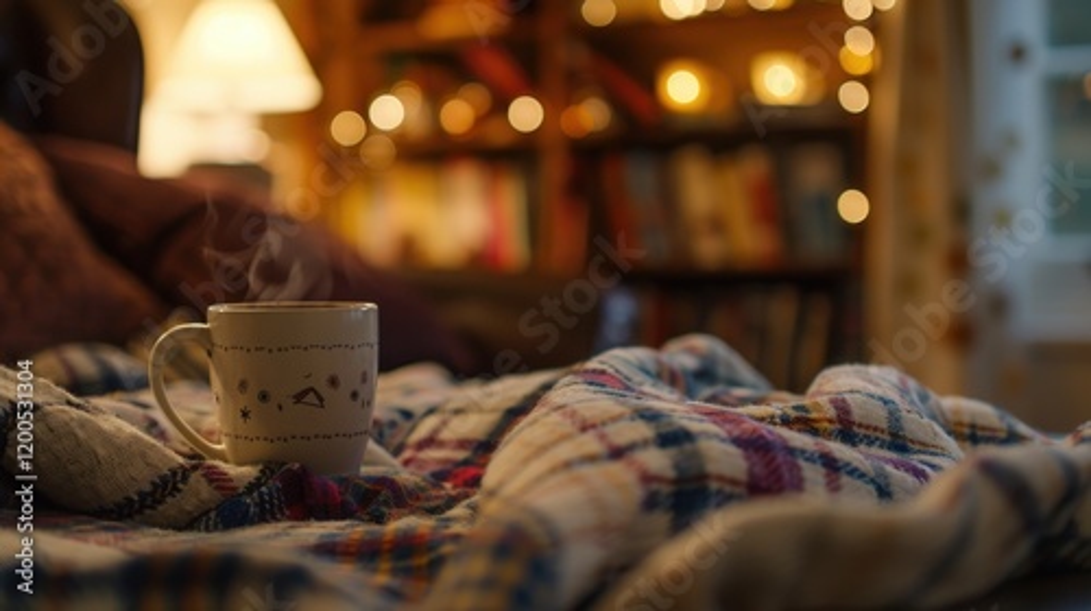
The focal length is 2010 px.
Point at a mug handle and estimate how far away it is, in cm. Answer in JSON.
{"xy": [156, 380], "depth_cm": 106.7}
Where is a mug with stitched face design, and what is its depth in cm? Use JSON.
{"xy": [282, 380], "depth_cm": 104.2}
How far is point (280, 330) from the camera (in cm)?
103.9
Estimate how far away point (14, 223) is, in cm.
146.8
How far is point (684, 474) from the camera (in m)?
0.904
